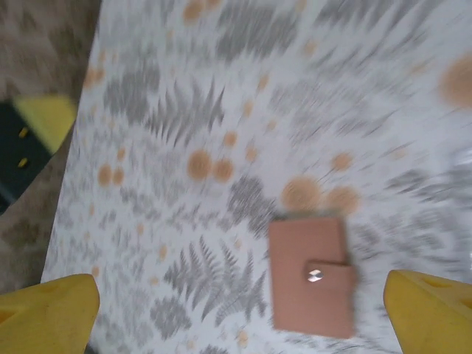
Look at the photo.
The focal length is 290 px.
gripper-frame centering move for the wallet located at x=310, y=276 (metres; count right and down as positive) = 0.07, 0.13
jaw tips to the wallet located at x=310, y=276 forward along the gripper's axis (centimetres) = 14
